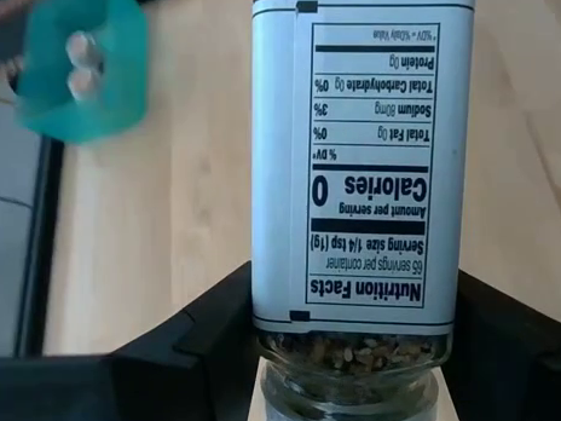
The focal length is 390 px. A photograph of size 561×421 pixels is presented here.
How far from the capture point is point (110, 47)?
1.401ft

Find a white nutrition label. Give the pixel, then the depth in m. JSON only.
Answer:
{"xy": [359, 176], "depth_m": 0.070}

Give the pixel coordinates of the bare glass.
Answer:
(351, 350)

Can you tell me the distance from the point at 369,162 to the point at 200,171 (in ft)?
1.148

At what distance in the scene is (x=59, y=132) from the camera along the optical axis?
0.453m

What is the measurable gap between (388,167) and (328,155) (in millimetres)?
11

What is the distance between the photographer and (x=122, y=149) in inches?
18.14

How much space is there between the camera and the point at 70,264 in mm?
435

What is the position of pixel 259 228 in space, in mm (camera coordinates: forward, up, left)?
(76, -3, 4)

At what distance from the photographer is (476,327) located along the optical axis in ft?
0.238

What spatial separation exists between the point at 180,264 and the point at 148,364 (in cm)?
34.4

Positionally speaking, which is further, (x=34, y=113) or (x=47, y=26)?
(x=47, y=26)

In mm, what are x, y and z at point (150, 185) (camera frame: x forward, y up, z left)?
(426, 26, 137)

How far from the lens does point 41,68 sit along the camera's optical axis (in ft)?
1.601

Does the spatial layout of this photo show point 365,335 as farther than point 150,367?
Yes

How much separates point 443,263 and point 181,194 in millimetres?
360

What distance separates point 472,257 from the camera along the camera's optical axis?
277 mm

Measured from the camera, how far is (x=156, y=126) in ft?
1.475

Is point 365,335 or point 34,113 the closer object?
point 365,335
